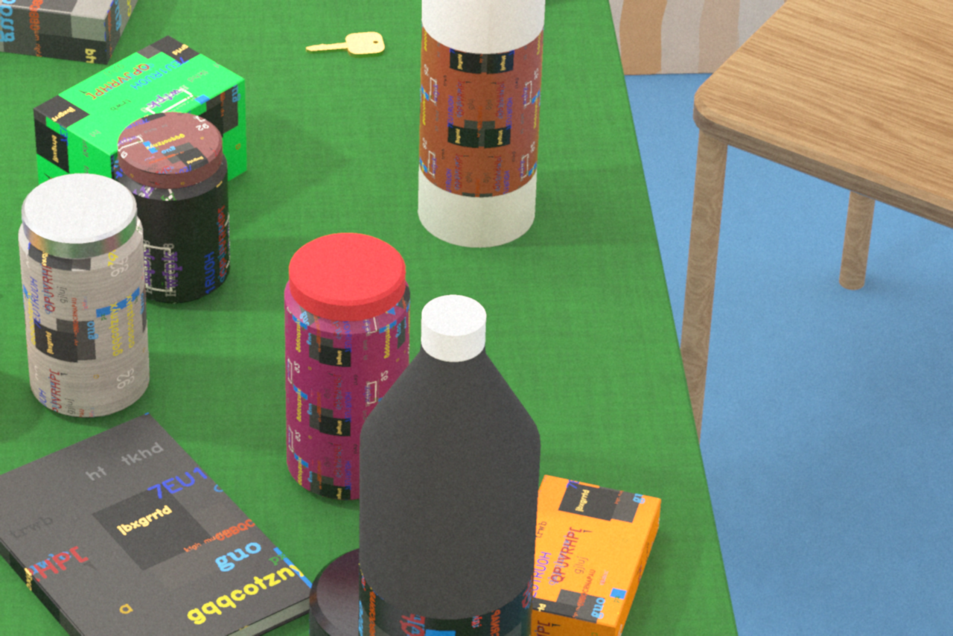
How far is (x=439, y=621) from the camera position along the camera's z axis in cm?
156.8

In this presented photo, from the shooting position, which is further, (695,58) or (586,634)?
(695,58)

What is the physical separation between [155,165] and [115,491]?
8.41 inches

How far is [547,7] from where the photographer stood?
2.270 metres

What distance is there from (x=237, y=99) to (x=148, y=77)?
0.059m

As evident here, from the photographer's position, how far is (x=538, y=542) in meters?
1.804

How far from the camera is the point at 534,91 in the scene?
200.0 centimetres

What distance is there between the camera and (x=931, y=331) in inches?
135.27

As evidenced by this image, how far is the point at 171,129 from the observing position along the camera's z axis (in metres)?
1.964

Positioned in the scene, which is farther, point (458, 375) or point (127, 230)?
point (127, 230)

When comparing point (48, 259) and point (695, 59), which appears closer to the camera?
point (48, 259)

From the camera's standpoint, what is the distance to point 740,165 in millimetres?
3662

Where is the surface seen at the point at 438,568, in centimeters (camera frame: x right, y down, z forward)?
(-1.9, 12.1, 154.6)

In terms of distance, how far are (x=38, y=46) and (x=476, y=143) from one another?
36.9cm

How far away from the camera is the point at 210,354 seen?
196.1 cm

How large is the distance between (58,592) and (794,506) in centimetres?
153.8

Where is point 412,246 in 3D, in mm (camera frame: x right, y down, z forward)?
(-41, -46, 2051)
